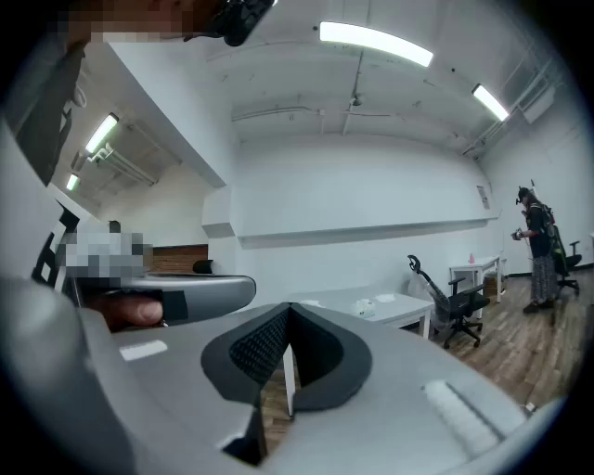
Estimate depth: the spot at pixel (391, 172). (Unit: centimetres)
About 176 cm
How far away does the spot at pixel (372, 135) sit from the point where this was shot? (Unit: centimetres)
About 192 cm
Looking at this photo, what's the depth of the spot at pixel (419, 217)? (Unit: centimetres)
About 159 cm
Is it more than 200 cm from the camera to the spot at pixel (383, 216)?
No
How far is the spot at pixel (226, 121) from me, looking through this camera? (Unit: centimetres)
About 151 cm
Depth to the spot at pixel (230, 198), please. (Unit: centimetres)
About 159 cm
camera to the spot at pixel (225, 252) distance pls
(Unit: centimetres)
About 160 cm
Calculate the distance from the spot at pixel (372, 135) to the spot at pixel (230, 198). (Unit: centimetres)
About 245 cm
